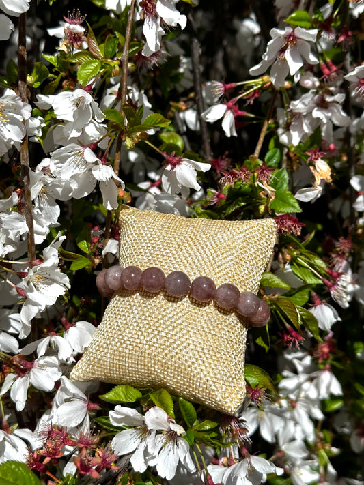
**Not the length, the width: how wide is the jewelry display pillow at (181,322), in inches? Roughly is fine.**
3 inches

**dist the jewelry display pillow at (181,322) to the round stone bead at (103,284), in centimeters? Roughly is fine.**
4 centimeters

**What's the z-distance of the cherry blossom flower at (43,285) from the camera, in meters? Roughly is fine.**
0.33 meters

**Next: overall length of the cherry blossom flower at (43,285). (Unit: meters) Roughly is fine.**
0.05 meters

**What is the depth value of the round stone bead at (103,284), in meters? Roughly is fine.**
0.33 meters

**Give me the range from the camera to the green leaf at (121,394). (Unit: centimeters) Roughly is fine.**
32 centimeters

